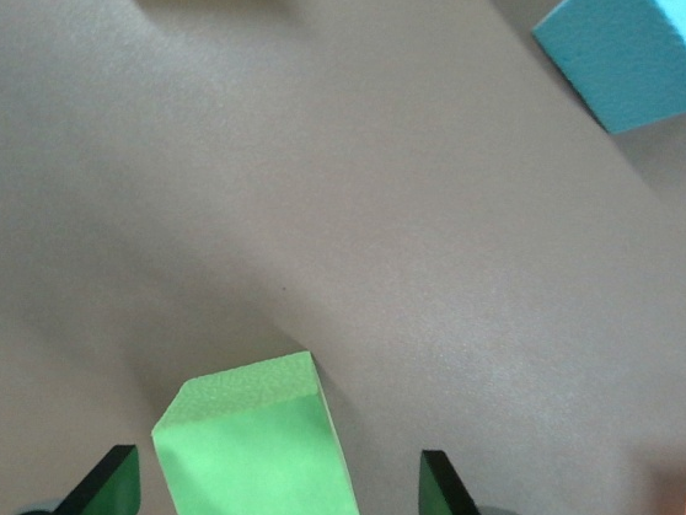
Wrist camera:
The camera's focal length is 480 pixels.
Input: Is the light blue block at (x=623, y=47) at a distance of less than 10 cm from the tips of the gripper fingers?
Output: no
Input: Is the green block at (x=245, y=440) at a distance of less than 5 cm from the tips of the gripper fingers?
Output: yes
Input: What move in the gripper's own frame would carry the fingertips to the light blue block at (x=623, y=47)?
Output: right by 12.8 cm, up by 15.3 cm, forward by 2.7 cm
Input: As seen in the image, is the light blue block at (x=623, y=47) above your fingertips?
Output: yes
